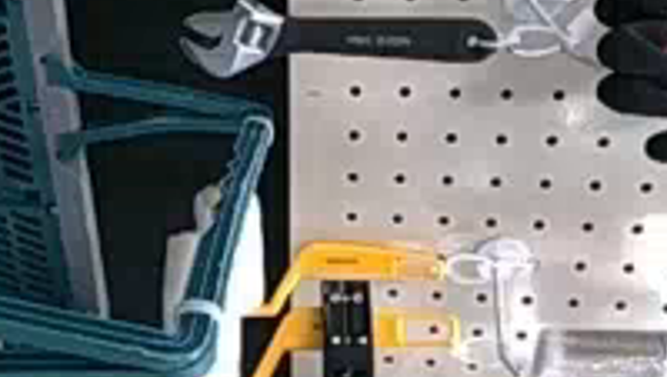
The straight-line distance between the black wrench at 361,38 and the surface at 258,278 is 195 millimeters.
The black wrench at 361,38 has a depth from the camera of 341 millimeters.
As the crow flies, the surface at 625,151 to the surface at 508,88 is 80 millimeters.
